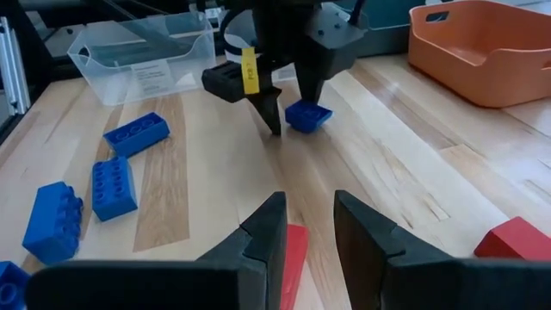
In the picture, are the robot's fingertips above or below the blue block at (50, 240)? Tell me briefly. In the picture, the robot's fingertips are above the blue block at (50, 240).
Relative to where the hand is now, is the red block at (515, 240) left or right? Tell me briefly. From what I can see, right.
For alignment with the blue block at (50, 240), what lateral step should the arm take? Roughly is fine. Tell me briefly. Should be 7 in left.
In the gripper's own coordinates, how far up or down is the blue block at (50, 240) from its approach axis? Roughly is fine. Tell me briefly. Target offset 3 in down.
